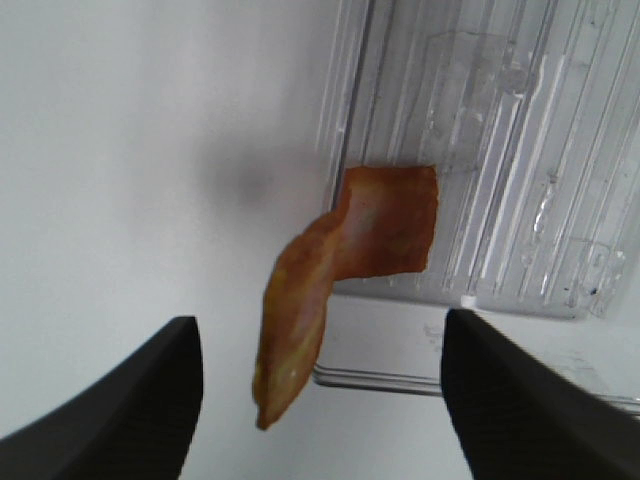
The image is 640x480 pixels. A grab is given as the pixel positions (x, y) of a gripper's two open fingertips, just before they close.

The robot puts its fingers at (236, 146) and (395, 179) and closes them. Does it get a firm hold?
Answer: No

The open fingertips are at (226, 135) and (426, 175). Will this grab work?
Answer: No

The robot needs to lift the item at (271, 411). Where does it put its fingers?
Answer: [[213, 271], [363, 298]]

